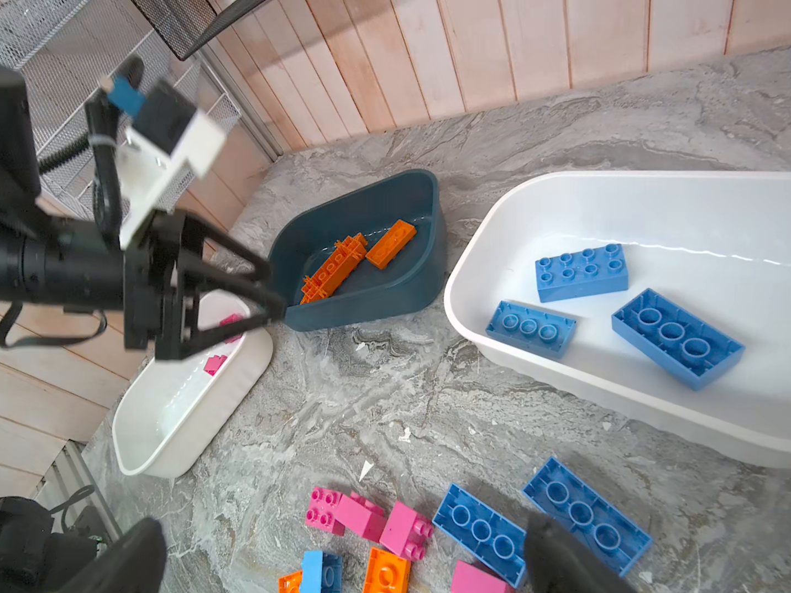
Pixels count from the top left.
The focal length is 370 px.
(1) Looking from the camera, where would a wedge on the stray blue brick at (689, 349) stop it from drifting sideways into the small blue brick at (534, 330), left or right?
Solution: left
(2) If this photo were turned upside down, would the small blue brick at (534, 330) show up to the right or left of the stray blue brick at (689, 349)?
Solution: right
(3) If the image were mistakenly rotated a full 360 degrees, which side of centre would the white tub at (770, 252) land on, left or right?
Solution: right
